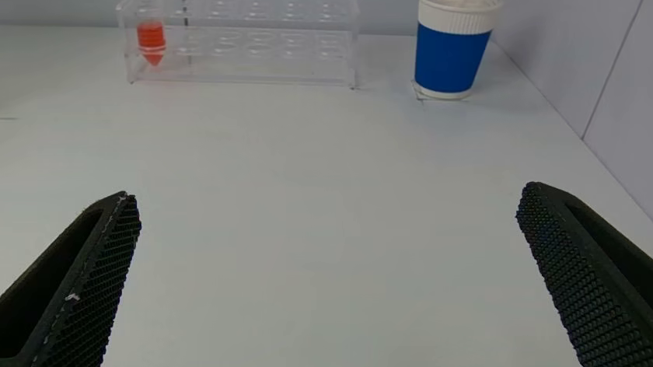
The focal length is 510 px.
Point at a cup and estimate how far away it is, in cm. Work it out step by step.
Position in the image: (453, 24)
Edges: (417, 40), (486, 45)
Size in pixels = √((486 − 417)² + (45 − 40)²) = 69 px
True size ≈ 6.3 cm
Distance from the camera = focal length × true size / size in pixels = 510 × 6.3 / 69 = 46.6 cm
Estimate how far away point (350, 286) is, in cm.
30.1
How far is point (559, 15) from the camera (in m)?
0.49
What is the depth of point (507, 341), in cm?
27.1
